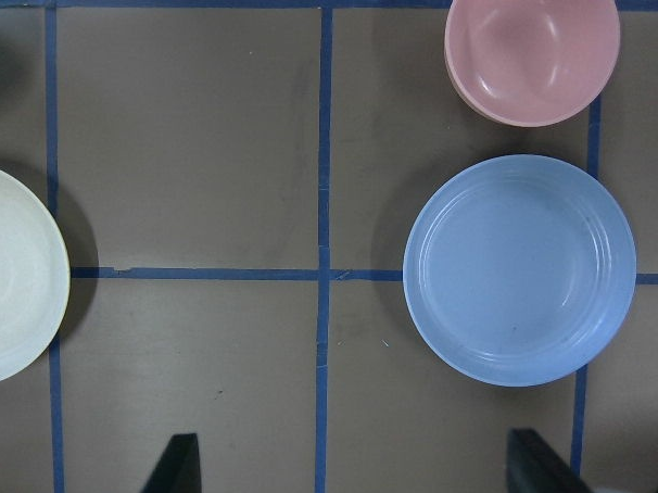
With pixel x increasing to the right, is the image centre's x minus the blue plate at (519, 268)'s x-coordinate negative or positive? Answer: Negative.
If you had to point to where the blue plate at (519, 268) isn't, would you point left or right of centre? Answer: Left.
